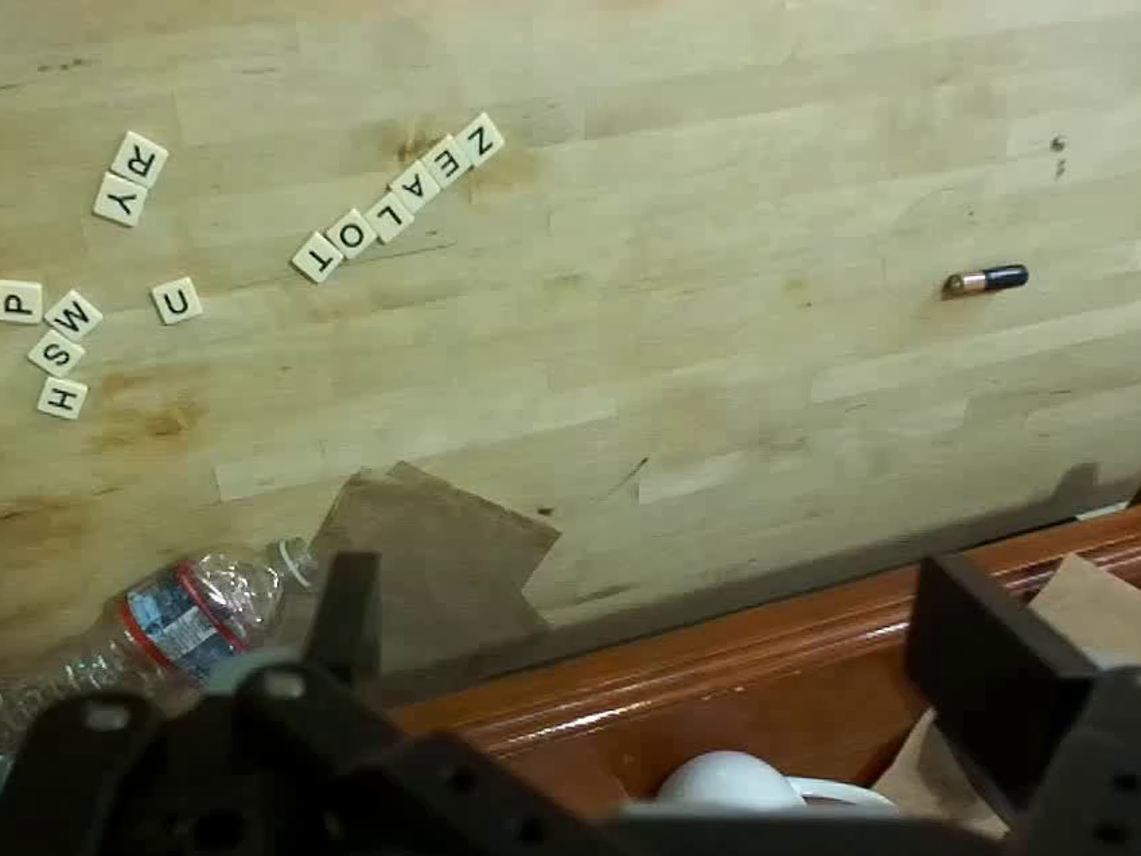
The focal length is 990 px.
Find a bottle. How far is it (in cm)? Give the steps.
Position in the image: (193, 614)
Endpoints: (121, 591), (174, 689)
Size in pixels = √((174 − 121)² + (689 − 591)²) = 111 px
Actual size ≈ 6.1 cm
Distance from the camera = focal length × actual size / size in pixels = 990 × 6.1 / 111 = 54.4 cm
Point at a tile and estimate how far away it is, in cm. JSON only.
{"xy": [180, 307], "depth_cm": 47.0}
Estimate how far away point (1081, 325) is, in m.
0.662
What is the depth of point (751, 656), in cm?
51.1
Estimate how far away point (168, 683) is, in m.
0.533
